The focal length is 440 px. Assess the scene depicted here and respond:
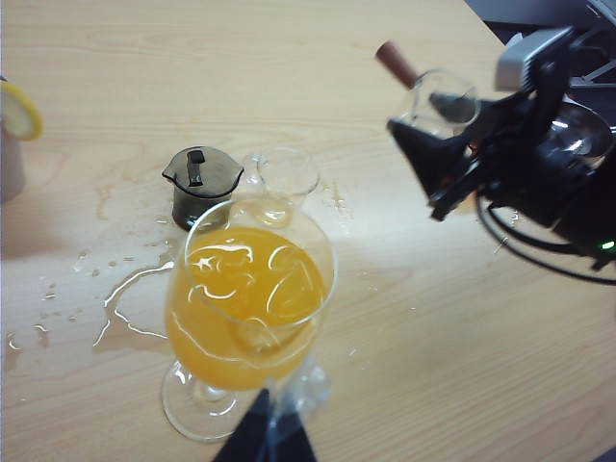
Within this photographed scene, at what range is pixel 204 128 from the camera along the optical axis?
1.614 ft

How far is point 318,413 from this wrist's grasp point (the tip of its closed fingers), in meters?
0.278

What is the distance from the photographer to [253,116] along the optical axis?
0.526m

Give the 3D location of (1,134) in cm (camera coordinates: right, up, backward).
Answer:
(-22.9, 7.1, -31.8)

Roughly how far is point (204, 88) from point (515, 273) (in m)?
0.427

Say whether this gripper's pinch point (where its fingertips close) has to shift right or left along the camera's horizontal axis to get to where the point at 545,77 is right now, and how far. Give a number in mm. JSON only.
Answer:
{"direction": "right", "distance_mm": 161}

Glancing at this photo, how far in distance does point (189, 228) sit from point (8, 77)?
0.259m

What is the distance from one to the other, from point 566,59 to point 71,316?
1.319ft

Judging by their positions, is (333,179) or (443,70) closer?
(333,179)

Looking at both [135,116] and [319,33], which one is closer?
[135,116]

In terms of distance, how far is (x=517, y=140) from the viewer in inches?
13.31

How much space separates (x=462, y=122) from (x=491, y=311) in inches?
8.04

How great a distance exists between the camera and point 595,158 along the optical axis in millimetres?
624

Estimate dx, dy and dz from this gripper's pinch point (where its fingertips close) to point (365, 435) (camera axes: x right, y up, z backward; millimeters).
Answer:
(49, -125, -257)

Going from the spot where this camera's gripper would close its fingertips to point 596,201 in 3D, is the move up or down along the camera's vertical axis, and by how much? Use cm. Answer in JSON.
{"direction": "up", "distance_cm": 5.9}

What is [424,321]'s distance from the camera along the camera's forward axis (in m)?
0.430

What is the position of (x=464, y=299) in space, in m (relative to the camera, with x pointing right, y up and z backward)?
(0.155, -0.071, -0.459)

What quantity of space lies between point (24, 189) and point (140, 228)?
104mm

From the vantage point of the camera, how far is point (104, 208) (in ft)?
1.310

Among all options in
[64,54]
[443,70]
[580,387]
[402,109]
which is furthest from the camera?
[443,70]

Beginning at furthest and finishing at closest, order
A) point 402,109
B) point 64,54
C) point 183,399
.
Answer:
1. point 402,109
2. point 64,54
3. point 183,399

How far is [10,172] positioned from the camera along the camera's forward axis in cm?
35.6

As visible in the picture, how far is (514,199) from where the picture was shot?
0.342m

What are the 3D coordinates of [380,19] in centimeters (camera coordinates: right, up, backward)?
(11.2, 36.9, -76.1)

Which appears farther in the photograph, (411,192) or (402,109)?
(402,109)

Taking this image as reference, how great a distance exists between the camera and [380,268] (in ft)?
1.483

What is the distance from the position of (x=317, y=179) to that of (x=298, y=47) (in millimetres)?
252
